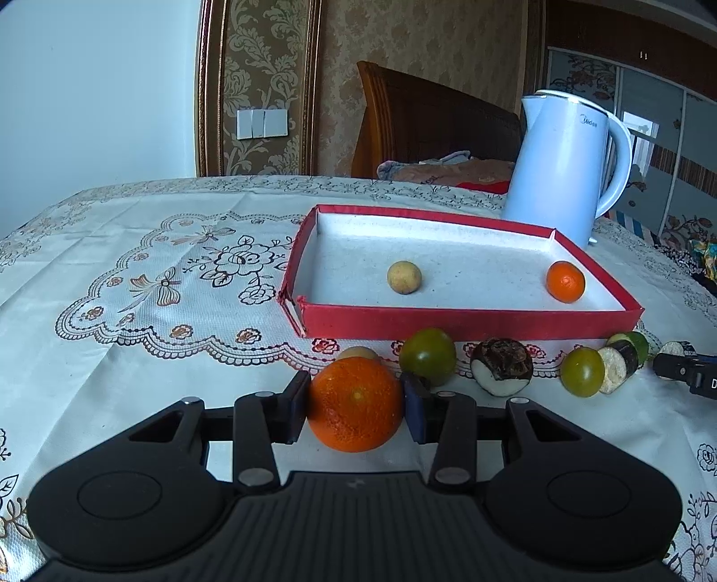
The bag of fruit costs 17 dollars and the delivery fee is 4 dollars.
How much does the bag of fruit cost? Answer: 17 dollars
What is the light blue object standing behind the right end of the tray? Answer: A kettle
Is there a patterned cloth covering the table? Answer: Yes, the table is covered with a patterned cloth.
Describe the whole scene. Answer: A black gripper is at an orange fruit on a table with a white patterned cloth. Behind it are more round fruits and some cut pieces, a red-edged tray with two small round items inside, and a blue kettle. A wooden headboard and patterned wallpaper can be seen in the background.
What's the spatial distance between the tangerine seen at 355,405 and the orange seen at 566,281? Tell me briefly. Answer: About 25.6 cm, straight-line.
